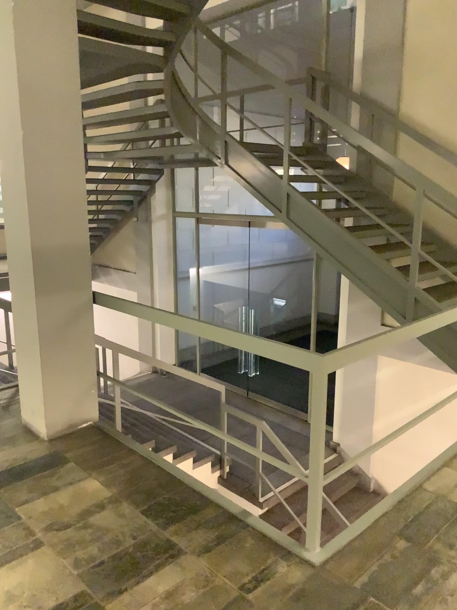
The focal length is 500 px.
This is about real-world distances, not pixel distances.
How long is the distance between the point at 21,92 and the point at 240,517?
2570mm

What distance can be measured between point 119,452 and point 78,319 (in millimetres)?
862

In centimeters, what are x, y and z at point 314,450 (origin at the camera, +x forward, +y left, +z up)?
(209, -36, -63)

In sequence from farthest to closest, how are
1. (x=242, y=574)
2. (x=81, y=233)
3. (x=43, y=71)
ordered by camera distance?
(x=81, y=233)
(x=43, y=71)
(x=242, y=574)

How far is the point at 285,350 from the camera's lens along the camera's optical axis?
2.14 meters

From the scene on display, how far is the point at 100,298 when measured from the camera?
323 centimetres

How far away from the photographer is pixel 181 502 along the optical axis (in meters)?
2.52

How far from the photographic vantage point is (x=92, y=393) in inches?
134

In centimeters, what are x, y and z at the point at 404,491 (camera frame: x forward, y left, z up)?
(260, -91, -99)

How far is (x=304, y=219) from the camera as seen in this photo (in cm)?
455

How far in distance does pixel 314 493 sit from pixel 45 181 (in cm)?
224

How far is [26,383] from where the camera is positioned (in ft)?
11.0

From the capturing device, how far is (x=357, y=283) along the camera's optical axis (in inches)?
169

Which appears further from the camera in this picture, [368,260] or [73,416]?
[368,260]

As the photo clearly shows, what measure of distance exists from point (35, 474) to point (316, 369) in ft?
5.69

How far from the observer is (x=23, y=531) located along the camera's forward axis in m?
2.31

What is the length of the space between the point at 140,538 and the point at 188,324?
1027mm

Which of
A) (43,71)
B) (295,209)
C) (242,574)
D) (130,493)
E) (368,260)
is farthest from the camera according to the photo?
(295,209)

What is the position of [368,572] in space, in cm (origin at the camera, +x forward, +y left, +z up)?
(208, -58, -113)

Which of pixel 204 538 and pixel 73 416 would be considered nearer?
pixel 204 538

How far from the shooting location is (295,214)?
4.65m

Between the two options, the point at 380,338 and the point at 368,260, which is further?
the point at 368,260

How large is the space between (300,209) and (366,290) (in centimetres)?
96
